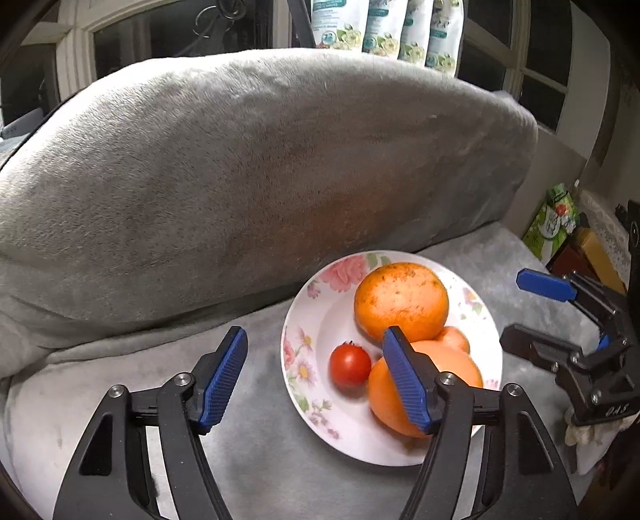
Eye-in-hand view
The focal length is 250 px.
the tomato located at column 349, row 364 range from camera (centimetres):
15.2
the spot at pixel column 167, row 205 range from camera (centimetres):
10.5
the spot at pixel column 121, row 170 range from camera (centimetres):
8.2
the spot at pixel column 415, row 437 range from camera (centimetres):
12.3
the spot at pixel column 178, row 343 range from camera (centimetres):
18.2
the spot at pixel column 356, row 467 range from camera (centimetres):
12.6
